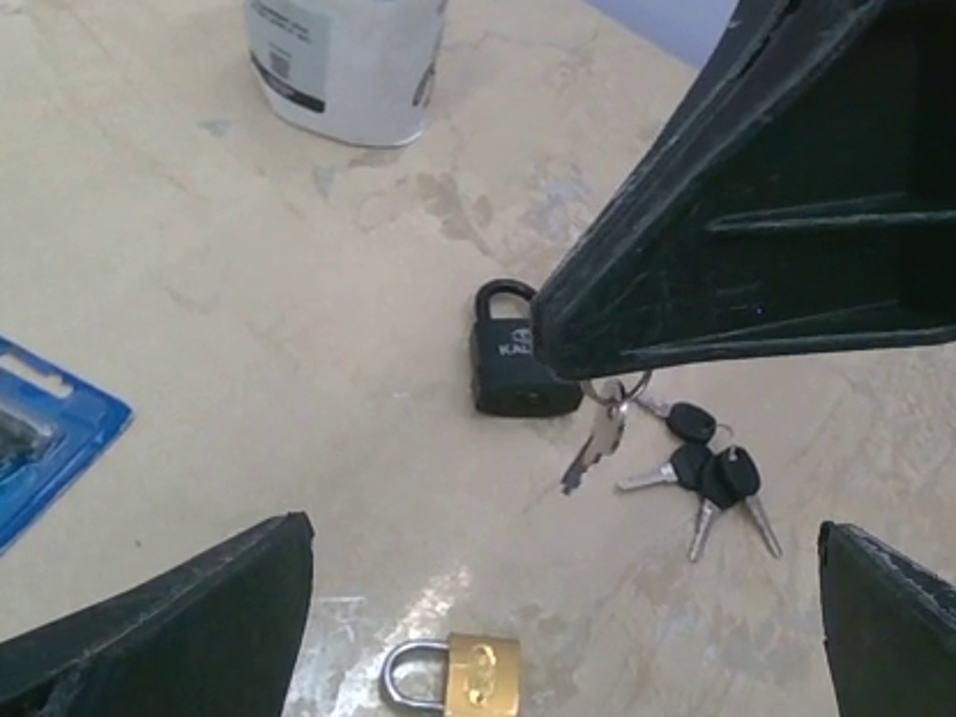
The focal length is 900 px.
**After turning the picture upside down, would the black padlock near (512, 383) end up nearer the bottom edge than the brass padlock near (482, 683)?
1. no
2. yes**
2

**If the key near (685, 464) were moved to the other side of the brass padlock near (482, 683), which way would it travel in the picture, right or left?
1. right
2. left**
2

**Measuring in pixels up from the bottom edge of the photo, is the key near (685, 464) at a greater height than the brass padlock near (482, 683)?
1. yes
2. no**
1

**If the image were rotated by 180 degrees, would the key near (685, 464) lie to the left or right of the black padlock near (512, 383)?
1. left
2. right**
1

